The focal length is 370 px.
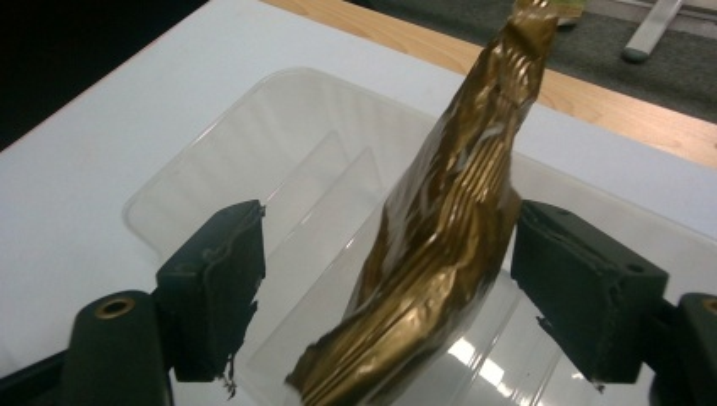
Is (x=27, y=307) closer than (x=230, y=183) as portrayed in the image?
No

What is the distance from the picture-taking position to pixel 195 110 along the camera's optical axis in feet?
1.124

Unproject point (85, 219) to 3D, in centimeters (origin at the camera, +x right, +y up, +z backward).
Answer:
(-22.0, -1.3, -29.5)

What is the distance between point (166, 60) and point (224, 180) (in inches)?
10.17

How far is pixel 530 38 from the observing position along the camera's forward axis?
0.071 m

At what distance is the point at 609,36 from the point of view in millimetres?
1194

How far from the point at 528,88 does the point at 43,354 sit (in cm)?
32.1

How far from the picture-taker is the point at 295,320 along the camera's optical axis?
19.1 cm

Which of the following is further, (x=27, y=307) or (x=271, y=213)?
(x=27, y=307)

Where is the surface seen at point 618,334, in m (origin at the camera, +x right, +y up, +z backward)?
(0.047, -0.024, -0.066)

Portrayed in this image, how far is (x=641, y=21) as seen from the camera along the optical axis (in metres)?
1.203

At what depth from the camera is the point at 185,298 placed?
0.218 feet

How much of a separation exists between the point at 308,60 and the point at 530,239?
319 mm

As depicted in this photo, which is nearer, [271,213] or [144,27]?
[271,213]

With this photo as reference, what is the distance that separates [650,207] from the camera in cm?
23.6

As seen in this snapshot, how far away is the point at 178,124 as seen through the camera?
337 millimetres

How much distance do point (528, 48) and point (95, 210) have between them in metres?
0.337

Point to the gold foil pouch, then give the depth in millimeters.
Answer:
[448, 235], 66 millimeters
